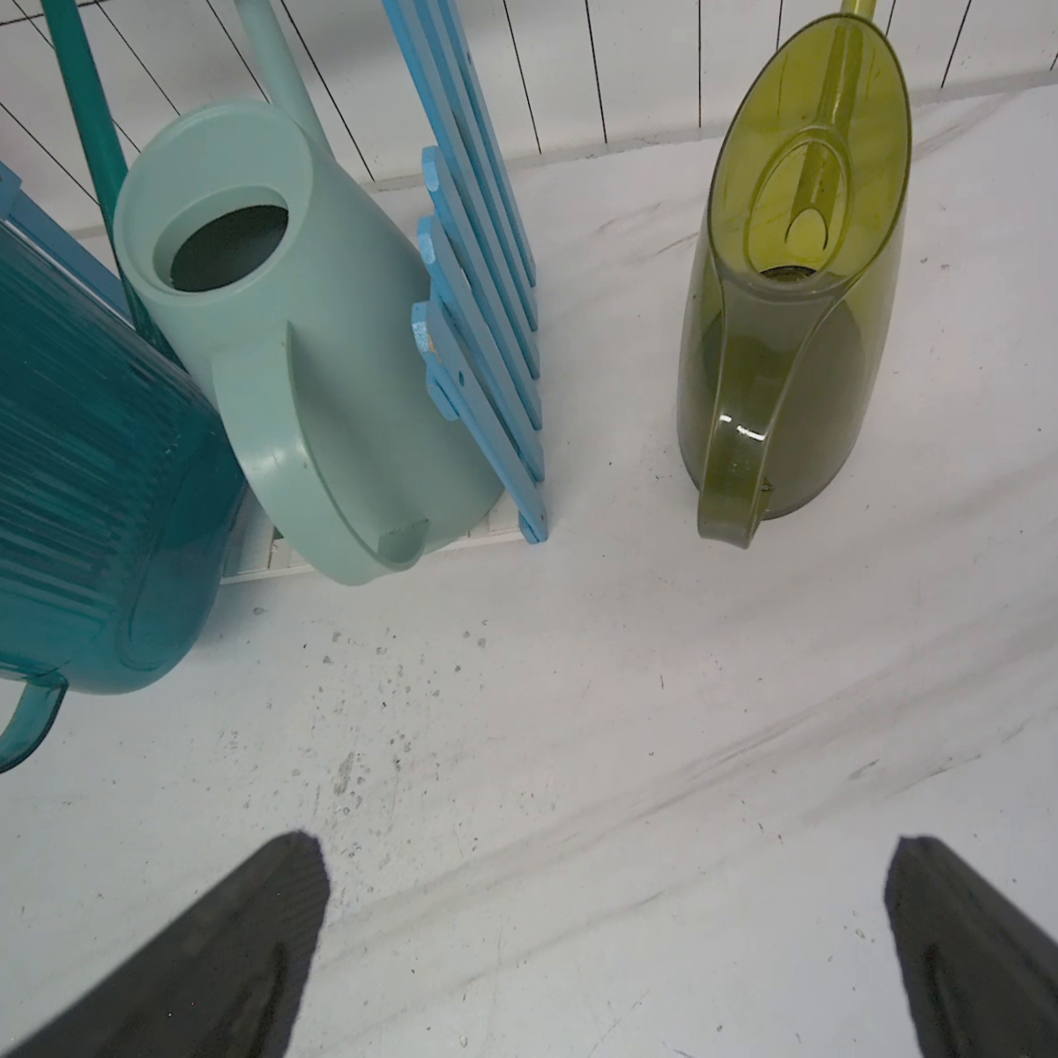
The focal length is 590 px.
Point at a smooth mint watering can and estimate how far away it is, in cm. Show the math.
Position in the image: (279, 277)
Edges: (184, 366), (404, 235)
Apparent size = √((404 − 184)² + (366 − 235)²) = 256 px
Actual size ≈ 9.9 cm
Depth = focal length × actual size ÷ apparent size = 590 × 9.9 ÷ 256 = 22.8 cm
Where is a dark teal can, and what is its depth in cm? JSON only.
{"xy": [15, 487], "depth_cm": 23.1}
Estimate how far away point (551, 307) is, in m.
0.421
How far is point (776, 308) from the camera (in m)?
0.224
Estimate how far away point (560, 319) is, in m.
0.417
